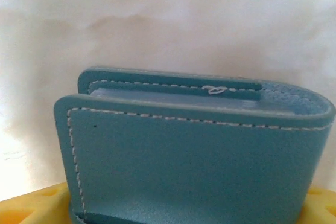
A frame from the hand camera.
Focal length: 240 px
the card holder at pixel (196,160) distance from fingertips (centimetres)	3.8
